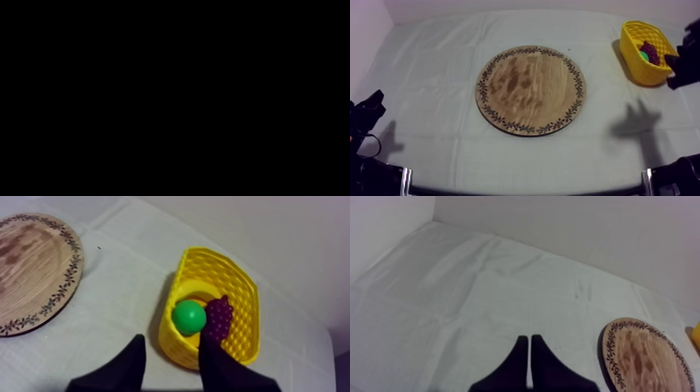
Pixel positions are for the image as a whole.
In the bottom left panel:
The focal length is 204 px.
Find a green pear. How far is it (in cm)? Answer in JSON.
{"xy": [189, 317], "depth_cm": 34.9}
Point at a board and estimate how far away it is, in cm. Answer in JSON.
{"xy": [32, 269], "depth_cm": 30.9}
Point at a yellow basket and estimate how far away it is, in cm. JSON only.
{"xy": [245, 284], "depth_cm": 41.2}
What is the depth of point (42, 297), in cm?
29.2
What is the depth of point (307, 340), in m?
0.569
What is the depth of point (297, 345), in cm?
53.1
